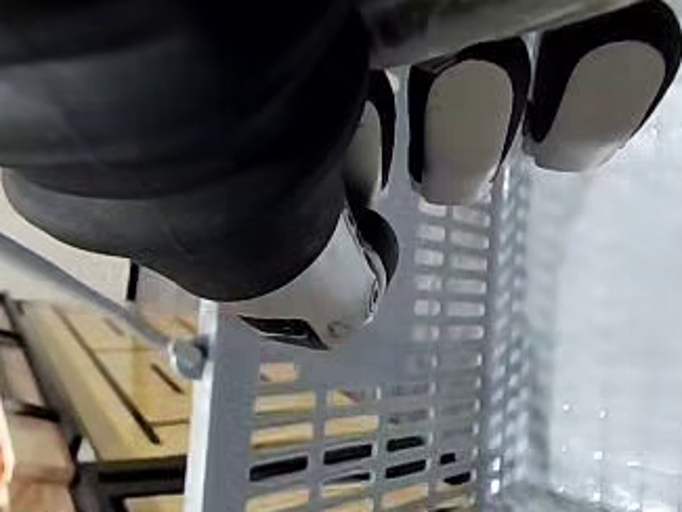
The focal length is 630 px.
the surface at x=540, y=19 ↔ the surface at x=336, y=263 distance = 0.04 metres
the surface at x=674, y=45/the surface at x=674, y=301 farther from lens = the surface at x=674, y=301
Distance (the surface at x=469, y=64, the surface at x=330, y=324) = 0.05 metres
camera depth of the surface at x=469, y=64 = 0.09 metres
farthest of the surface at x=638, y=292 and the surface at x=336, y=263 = the surface at x=638, y=292
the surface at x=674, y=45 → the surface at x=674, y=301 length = 0.24 metres
